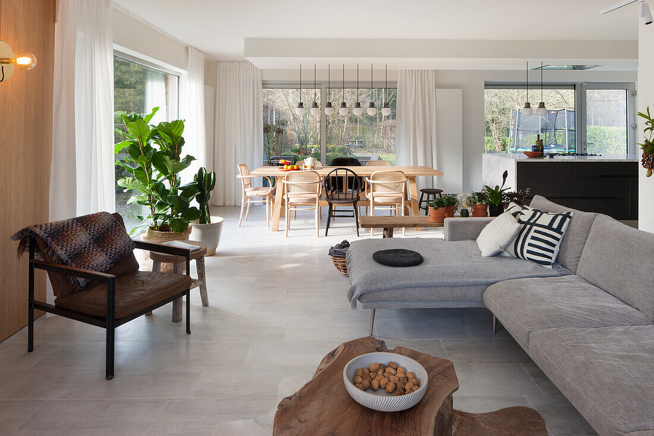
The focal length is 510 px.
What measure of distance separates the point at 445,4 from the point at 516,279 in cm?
337

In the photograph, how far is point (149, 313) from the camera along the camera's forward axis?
12.0 ft

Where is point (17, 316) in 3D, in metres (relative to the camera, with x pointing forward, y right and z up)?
(3.36, -2.04, -0.65)

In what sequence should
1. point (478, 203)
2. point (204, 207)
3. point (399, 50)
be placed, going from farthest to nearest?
point (399, 50) → point (204, 207) → point (478, 203)

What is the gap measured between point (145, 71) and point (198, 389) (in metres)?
5.20

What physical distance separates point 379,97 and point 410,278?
6.77 meters

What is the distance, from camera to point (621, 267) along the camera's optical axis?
267 centimetres

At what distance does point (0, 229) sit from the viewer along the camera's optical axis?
3182mm

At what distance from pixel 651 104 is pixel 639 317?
308 centimetres

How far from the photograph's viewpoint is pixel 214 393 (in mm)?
2512

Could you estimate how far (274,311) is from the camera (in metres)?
3.72

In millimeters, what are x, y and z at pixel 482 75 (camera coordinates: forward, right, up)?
(9281, 2831, 2599)

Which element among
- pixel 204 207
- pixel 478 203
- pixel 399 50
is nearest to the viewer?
pixel 478 203

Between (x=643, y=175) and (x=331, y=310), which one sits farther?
(x=643, y=175)

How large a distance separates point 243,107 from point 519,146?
203 inches

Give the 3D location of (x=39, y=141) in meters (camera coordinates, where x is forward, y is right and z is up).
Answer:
(3.57, -2.02, 0.54)

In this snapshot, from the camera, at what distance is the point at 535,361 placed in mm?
2264

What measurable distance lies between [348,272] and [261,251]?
2326 mm

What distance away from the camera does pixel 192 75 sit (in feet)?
25.9

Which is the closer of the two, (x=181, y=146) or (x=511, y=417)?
(x=511, y=417)

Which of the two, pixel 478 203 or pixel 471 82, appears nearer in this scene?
pixel 478 203

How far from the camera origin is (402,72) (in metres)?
9.19

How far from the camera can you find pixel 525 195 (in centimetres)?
450
